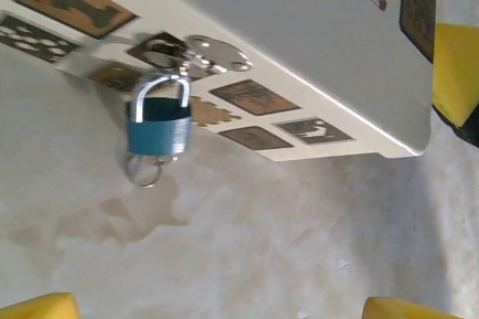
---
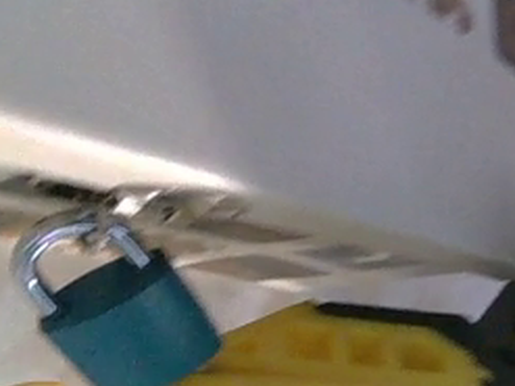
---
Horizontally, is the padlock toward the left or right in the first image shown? left
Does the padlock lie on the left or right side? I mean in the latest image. left
